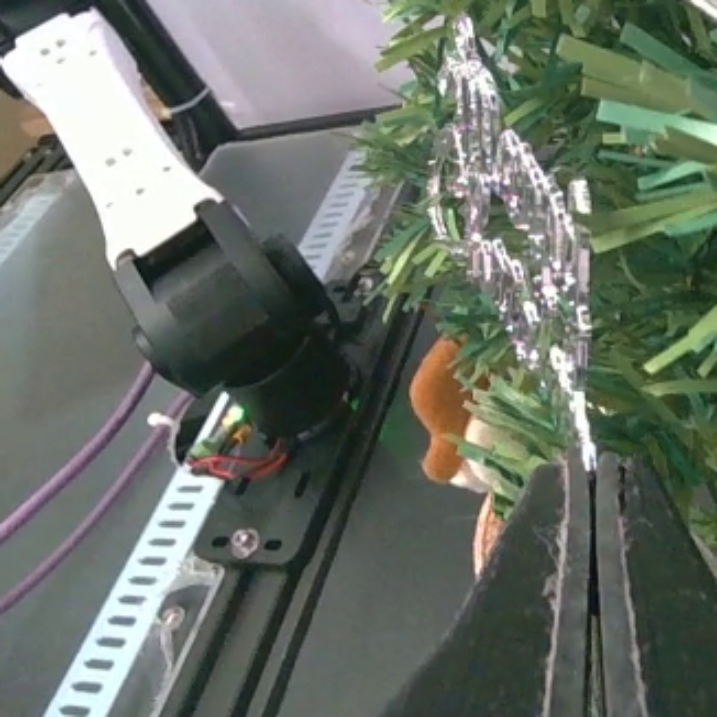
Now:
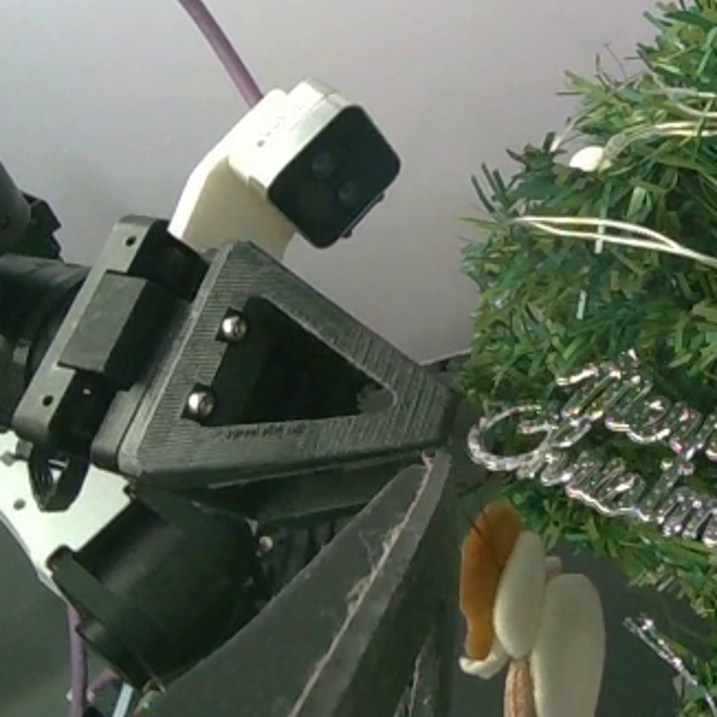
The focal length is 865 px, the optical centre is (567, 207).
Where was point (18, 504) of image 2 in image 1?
[91, 205]
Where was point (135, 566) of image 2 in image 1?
[184, 287]
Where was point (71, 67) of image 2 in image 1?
out of view
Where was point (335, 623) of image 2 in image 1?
on the gripper
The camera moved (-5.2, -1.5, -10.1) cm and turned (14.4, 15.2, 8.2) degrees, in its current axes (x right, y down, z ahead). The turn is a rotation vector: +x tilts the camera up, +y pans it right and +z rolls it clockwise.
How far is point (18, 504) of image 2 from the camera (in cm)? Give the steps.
In image 1: (91, 205)
Lens distortion: too large to triangulate
Estimated depth ≈ 44.1 cm
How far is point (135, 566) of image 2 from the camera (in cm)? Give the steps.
In image 1: (184, 287)
Lens distortion: small
With the camera's turn undone = (184, 287) rotated by (-14.4, -15.2, -8.2) degrees = (-142, 644)
Disparity in x = -142 - 135 = -277 px
Pixels from centre = -142 - 567 = -709 px
Depth = (focal length × move right - pixels from centre × move ahead) / disparity = (865 × (-5.2) - (-709) × (-10.1)) / (-277) = (-4498 - 7160.9) / (-277) = -11658.9 / (-277) = 42.1 cm
